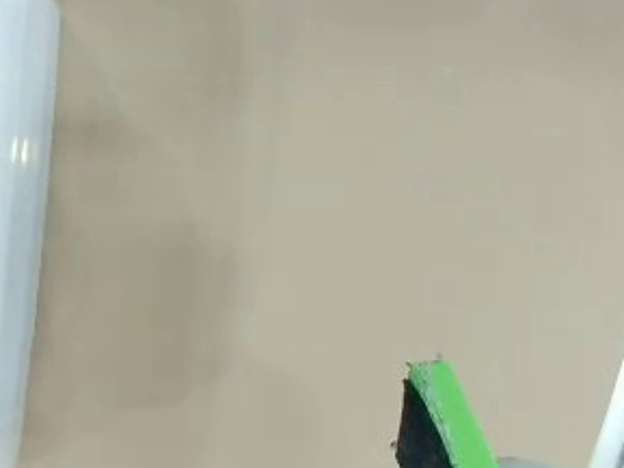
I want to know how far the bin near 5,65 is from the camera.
32.0 cm
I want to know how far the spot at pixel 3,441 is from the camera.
39.1 cm
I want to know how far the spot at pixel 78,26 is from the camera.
42.6 cm
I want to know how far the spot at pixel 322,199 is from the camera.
41.3 cm
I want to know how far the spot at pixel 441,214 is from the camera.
40.8 cm
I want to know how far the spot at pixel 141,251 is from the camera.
42.1 cm
